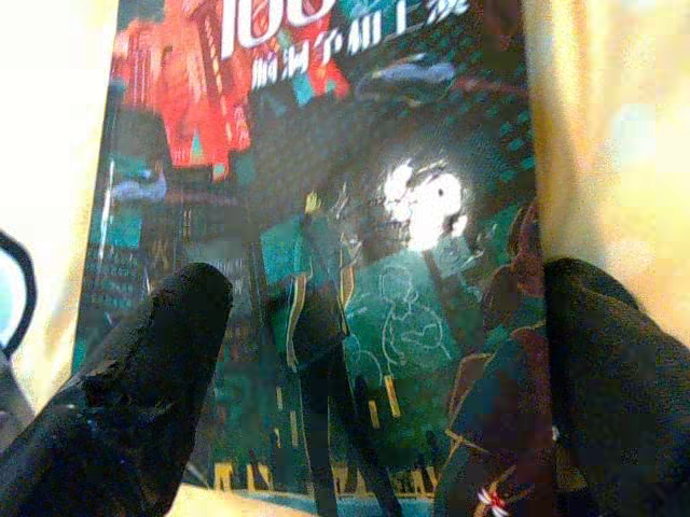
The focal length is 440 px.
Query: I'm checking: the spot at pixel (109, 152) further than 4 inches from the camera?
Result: yes
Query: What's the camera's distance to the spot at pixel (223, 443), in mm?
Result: 110 millimeters
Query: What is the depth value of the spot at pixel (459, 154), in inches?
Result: 3.3 inches
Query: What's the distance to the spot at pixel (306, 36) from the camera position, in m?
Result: 0.105 meters
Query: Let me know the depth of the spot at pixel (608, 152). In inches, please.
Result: 3.6 inches
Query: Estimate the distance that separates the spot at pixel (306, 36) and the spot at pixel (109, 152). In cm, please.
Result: 7.4 centimeters
